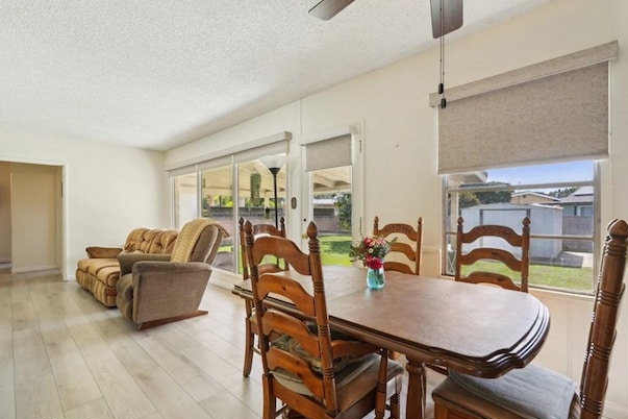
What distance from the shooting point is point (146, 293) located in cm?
296

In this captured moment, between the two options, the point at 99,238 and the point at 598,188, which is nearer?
the point at 598,188

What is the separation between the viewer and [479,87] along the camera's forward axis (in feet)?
7.11

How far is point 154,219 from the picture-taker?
243 inches

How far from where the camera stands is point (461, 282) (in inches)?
68.8

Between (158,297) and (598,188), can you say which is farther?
(158,297)

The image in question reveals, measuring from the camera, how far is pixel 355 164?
303 centimetres

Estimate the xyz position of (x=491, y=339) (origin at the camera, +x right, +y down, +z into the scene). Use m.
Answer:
(0.58, 0.43, 0.98)

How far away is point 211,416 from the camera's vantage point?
1728 millimetres

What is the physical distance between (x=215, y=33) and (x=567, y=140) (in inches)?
97.2

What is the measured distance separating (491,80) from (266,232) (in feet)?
6.50

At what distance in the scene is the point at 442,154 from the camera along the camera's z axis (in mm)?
2398

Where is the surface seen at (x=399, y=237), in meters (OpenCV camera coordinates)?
(0.78, 0.25, 2.73)

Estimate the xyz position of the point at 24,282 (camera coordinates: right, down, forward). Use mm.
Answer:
(-4762, 1211, 4976)

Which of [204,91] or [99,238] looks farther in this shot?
[99,238]

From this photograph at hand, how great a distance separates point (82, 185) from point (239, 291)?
5.11m

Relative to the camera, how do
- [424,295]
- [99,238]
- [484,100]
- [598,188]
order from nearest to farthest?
[424,295] → [598,188] → [484,100] → [99,238]

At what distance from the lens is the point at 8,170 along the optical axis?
21.3ft

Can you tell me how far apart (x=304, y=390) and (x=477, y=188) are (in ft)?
6.34

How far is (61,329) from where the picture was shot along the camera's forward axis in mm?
2996

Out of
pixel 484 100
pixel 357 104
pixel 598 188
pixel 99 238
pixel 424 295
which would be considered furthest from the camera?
pixel 99 238

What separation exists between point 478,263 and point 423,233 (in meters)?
0.49

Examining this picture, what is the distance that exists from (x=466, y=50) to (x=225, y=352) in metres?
3.08
